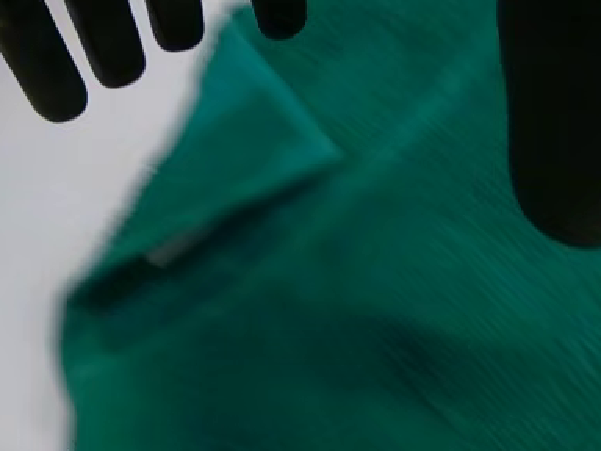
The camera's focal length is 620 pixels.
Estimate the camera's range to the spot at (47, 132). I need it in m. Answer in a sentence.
The distance from the camera to the spot at (47, 132) is 0.394 metres.
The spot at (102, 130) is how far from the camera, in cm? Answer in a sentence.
The distance from the camera to the spot at (102, 130) is 36.4 centimetres.
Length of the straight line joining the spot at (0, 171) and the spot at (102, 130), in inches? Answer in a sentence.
Measured in 3D, the distance from the spot at (0, 171) to the spot at (102, 130) is 3.1 inches.
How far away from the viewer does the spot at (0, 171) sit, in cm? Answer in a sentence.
The spot at (0, 171) is at a depth of 38.4 centimetres.
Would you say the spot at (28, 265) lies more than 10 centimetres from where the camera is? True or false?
True.
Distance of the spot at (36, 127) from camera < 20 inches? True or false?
True.
